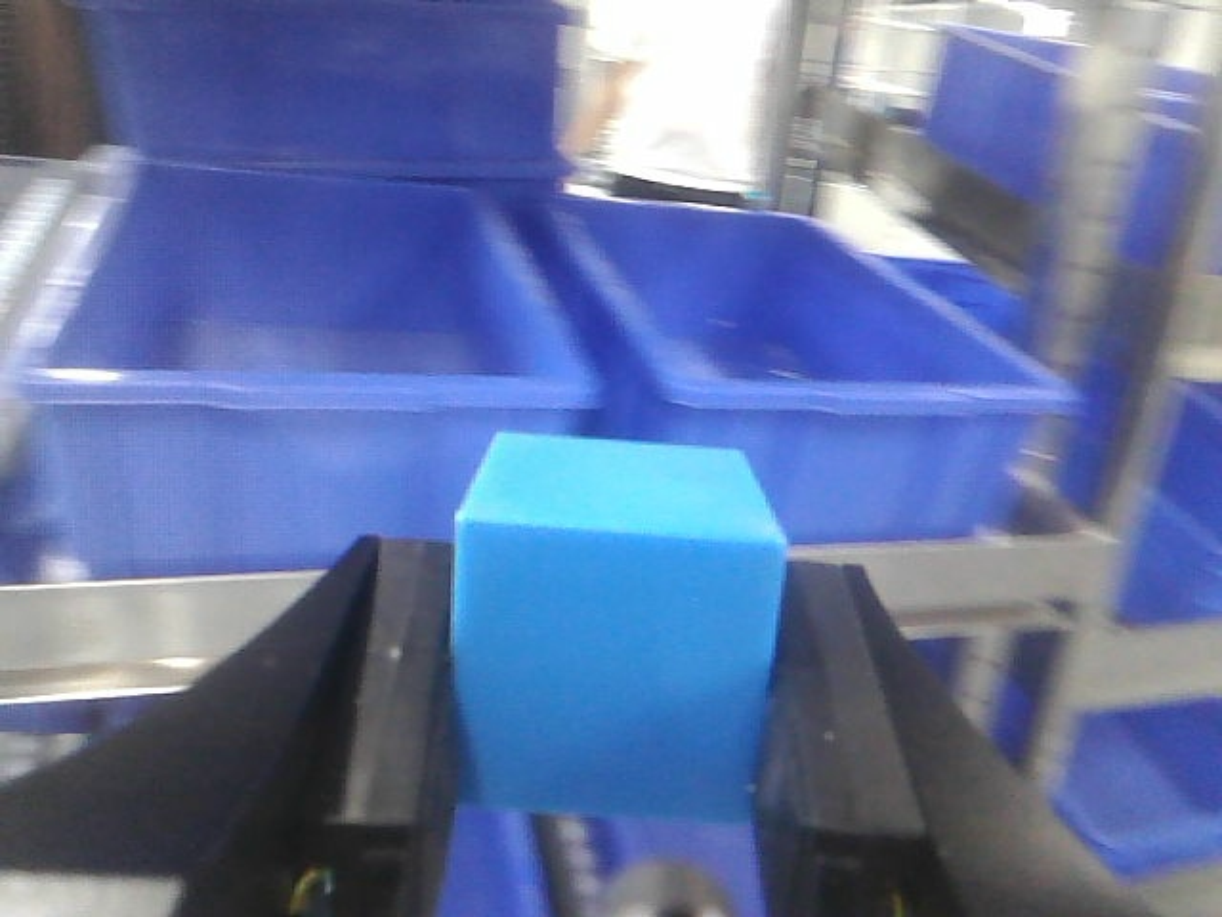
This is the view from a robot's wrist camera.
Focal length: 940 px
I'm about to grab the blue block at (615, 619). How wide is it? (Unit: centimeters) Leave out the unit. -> 3.5
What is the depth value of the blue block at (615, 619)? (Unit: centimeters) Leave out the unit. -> 10.1
